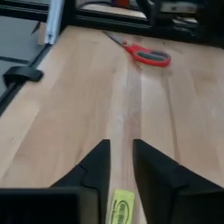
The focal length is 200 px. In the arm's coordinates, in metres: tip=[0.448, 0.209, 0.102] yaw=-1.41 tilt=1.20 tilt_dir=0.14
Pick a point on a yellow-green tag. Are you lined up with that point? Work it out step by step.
Yellow-green tag: at (120, 208)
Going straight down, the gripper lands at: (105, 223)
Gap right in the image ≈ 0.014 m
Gap up in the image ≈ 0.013 m
Image right, in the arm's axes = (cos(yaw), sin(yaw)) = (cos(-1.41), sin(-1.41)) = (0.160, -0.987)
Image up, in the arm's axes = (-sin(yaw), cos(yaw)) = (0.987, 0.160)
Move = gap right × image right + gap up × image up = 0.014 × (0.160, -0.987) + 0.013 × (0.987, 0.160) = (0.015, -0.012) m
New position = tip + move = (0.448, 0.209) + (0.015, -0.012) = (0.463, 0.197) m
Length of the move = √(0.015² + (-0.012)²) = 0.019 m
Lined up (within 0.02 m)? 0.019 < 0.02, so yes
